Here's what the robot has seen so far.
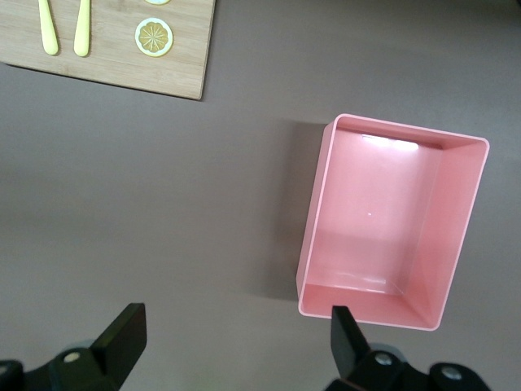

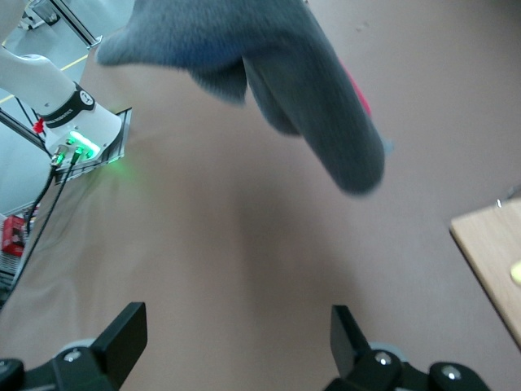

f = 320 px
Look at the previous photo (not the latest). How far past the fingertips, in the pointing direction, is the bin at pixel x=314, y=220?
approx. 33.3 centimeters
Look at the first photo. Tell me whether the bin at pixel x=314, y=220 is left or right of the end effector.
right
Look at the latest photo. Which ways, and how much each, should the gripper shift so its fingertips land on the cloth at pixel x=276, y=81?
2.0 centimeters to the right; 12.9 centimeters up; 5.5 centimeters forward
